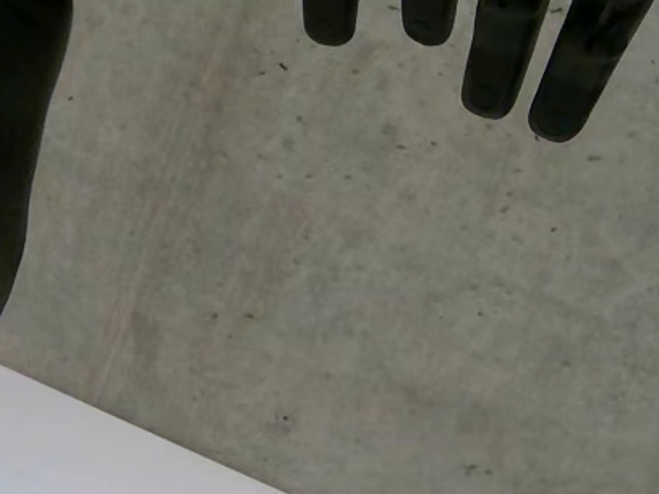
I need to know if the surface at 387,208 is closer than 0.3 m to the camera. True or false?
=> False
Along the viewing direction, how far away is the surface at 263,425?
=> Approx. 0.690 m
From where this photo was taken, how far away is the surface at 437,449?
=> Approx. 0.668 m
So how far away from us is the surface at 486,183 in this picture?
=> Approx. 0.645 m
Estimate how far from the lens the surface at 378,0 is.
=> Approx. 0.647 m
For the log: distance between the surface at 86,298 and the surface at 437,449?
=> Approx. 0.419 m
At what distance from the camera does the surface at 86,298 appear?
=> Approx. 0.707 m
Depth of the surface at 319,410 from the viewer?
=> Approx. 0.681 m
